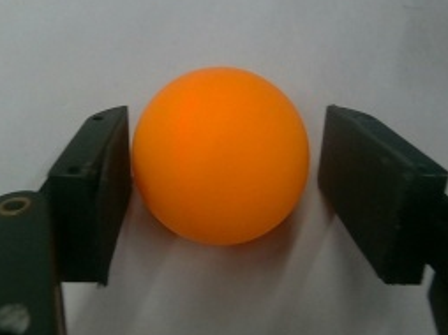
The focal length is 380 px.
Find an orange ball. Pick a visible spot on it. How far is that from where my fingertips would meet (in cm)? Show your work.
Where the fingertips would meet: at (221, 139), depth ≈ 11.2 cm
Orange ball: at (219, 141), depth ≈ 7.4 cm
Ahead = object depth - fingertip depth = 7.4 - 11.2 = -3.8 cm
Right of the fingertips ≈ -0.4 cm
Down from the fingertips ≈ 0.0 cm
Total distance = sqrt(ahead^2 + right^2 + down^2) = sqrt((-3.8)^2 + (-0.4)^2 + 0.0^2) = 3.8 cm
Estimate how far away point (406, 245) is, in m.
0.067
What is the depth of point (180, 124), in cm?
7.1
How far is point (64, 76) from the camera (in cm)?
12.4
